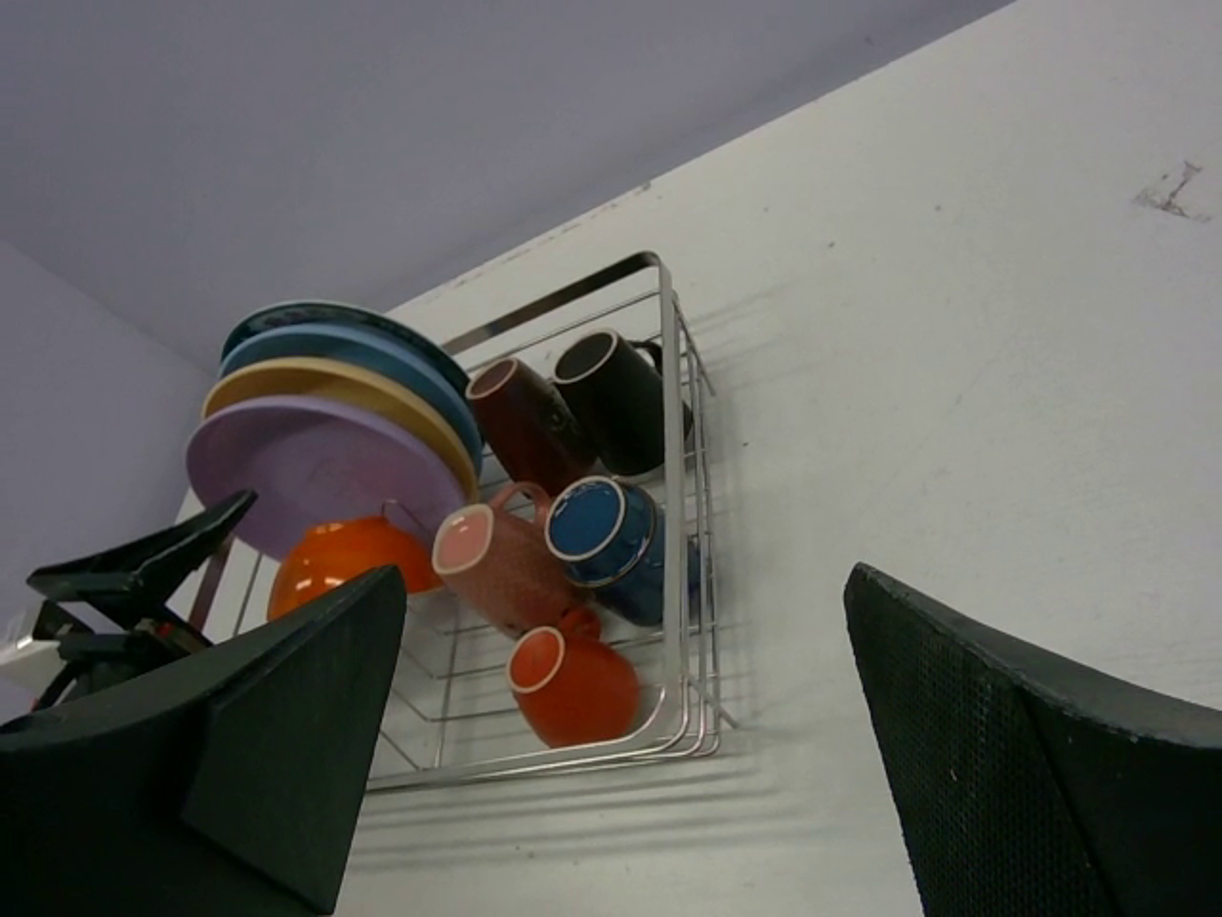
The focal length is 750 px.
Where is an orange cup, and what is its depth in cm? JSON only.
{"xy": [575, 688], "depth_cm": 38.7}
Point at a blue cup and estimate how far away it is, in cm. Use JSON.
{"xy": [604, 524], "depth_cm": 38.8}
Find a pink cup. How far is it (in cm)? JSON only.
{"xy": [493, 558], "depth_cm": 41.2}
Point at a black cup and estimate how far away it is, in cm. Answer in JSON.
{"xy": [608, 386], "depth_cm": 45.3}
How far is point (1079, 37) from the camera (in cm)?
52.6
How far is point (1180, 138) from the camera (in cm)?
44.4
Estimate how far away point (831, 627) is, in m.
0.407
